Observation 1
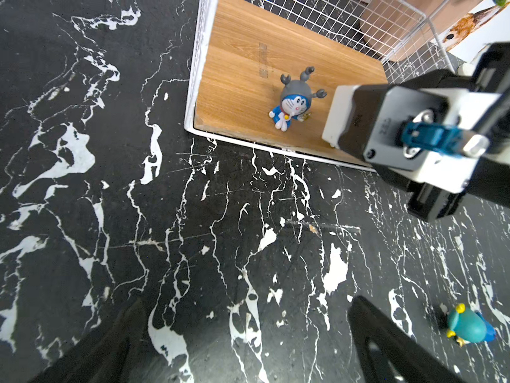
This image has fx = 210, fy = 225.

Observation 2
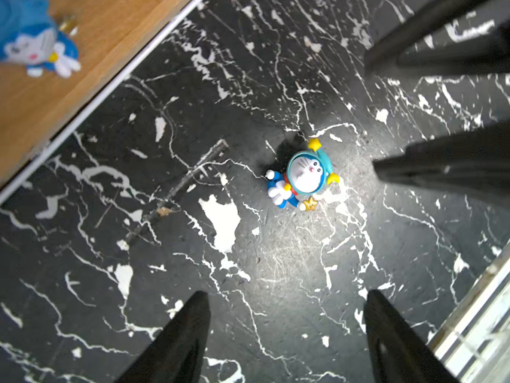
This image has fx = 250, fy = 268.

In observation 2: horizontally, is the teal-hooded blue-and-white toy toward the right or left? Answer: left
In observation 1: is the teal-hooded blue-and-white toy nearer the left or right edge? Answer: right
